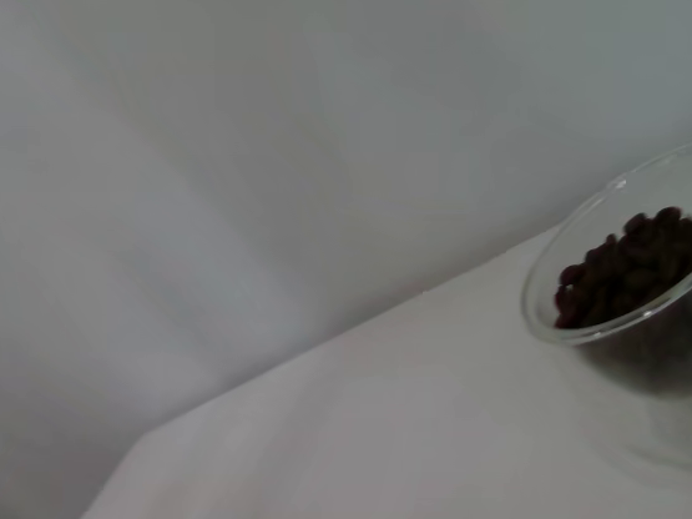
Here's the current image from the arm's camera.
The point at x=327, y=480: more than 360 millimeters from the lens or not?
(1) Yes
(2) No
1
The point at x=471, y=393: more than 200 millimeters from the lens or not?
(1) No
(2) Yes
2
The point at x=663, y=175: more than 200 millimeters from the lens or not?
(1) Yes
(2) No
1
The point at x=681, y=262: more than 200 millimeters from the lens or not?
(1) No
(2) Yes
2
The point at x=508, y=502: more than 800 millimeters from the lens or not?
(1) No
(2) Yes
1
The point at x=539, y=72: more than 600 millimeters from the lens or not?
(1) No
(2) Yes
1
